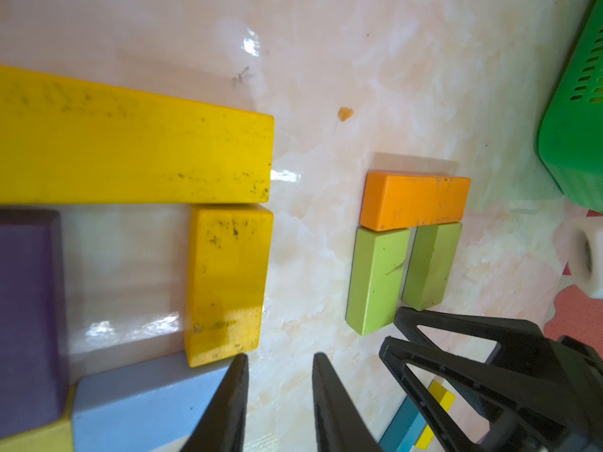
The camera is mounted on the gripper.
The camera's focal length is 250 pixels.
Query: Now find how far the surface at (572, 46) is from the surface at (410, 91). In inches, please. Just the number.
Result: 8.6
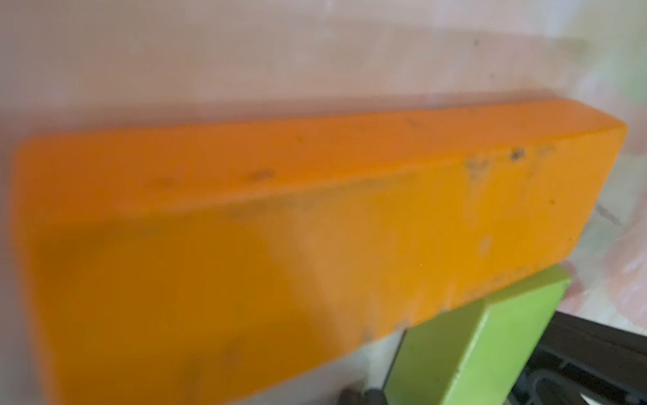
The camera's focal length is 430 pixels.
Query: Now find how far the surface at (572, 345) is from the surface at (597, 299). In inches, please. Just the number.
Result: 2.6
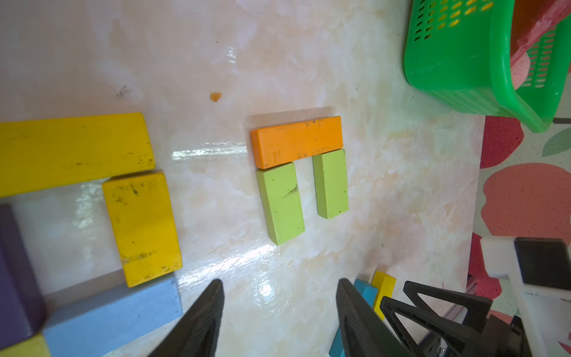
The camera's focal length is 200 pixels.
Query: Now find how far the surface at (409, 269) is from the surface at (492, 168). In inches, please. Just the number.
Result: 13.7
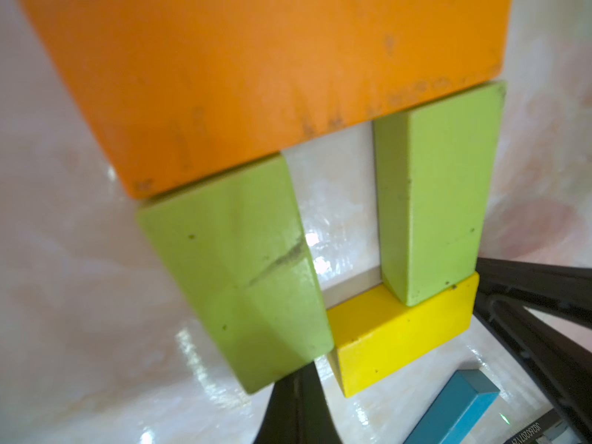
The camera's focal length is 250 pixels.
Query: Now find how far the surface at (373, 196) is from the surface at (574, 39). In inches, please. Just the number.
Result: 3.3
